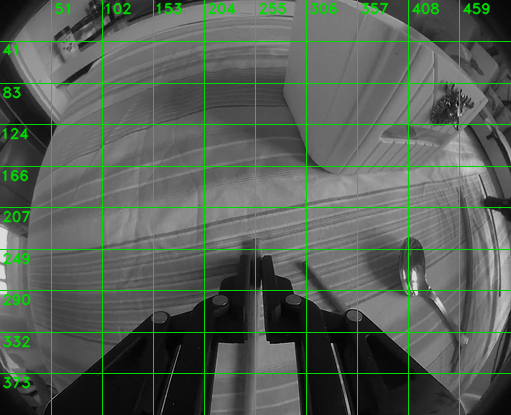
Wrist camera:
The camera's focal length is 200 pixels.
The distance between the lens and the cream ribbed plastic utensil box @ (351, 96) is 7.9 cm.
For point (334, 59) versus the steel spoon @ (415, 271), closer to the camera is point (334, 59).
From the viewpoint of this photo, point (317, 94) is 11.2 cm away.
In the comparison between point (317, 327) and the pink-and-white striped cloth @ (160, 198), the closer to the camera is point (317, 327).
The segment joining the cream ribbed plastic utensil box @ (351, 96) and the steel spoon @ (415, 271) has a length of 12.6 cm.
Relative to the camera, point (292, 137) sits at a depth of 15.9 cm.
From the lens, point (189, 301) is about 11.3 cm away.
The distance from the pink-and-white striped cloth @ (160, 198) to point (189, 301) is 7.8 cm.
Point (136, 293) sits 11.3 cm from the camera.
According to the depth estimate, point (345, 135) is 9.9 cm from the camera.
